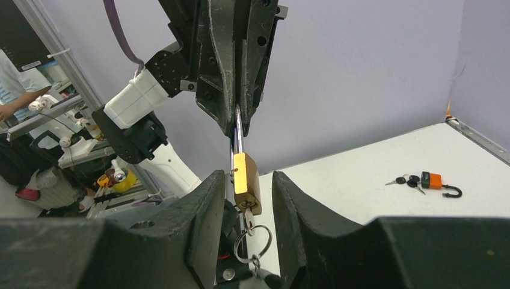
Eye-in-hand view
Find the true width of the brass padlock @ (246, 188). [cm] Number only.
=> 1.3
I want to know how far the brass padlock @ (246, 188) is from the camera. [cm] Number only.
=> 12.6
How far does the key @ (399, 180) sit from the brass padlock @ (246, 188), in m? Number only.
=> 0.706
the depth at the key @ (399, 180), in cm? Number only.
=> 70.3
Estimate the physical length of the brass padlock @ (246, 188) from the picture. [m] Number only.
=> 0.028
